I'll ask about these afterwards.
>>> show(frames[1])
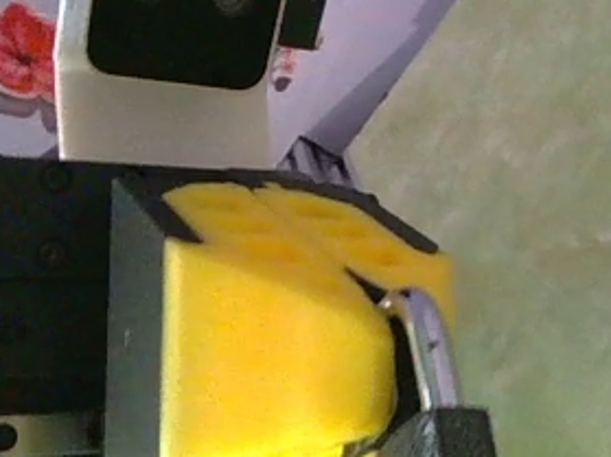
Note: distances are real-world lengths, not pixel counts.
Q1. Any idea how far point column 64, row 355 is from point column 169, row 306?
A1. 5.5 cm

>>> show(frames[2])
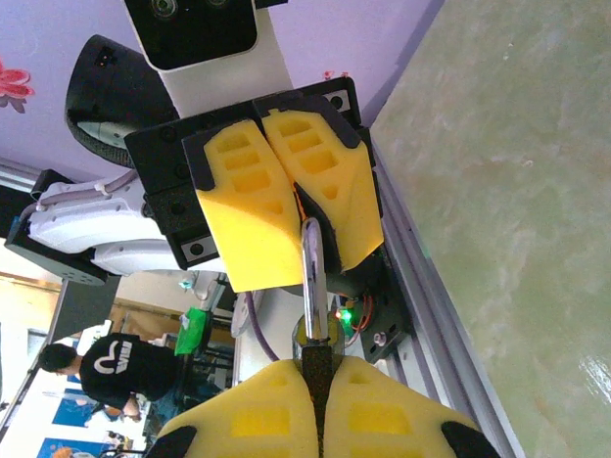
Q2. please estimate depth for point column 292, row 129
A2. 12.9 cm

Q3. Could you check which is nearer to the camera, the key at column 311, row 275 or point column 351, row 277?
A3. the key at column 311, row 275

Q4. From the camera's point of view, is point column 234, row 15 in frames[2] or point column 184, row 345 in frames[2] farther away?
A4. point column 184, row 345 in frames[2]

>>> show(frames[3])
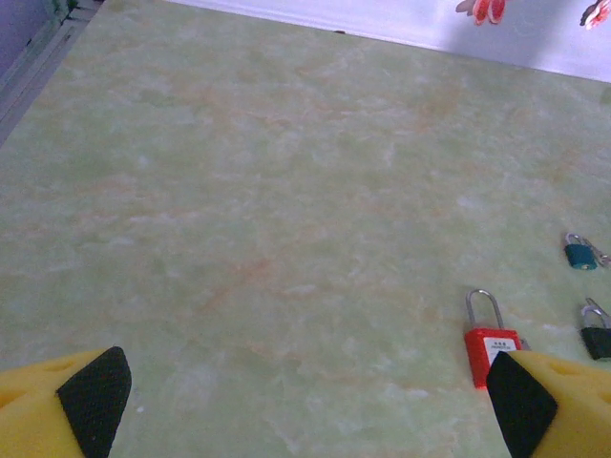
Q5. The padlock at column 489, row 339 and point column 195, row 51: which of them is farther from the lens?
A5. point column 195, row 51

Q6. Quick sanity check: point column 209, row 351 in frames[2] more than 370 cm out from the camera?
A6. nope

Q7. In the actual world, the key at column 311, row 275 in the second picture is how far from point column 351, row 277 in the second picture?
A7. 31.9 cm

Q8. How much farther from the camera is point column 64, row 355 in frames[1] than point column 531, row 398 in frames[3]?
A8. 9.5 cm

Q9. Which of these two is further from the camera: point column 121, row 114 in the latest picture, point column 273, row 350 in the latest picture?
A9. point column 121, row 114 in the latest picture

